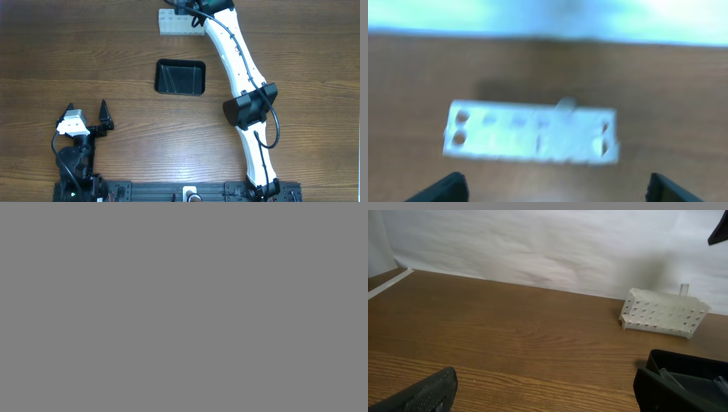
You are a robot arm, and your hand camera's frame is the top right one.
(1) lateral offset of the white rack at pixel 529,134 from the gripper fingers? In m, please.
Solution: That's 0.031 metres left.
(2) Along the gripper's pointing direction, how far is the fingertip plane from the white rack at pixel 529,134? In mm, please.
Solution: Looks like 134 millimetres.
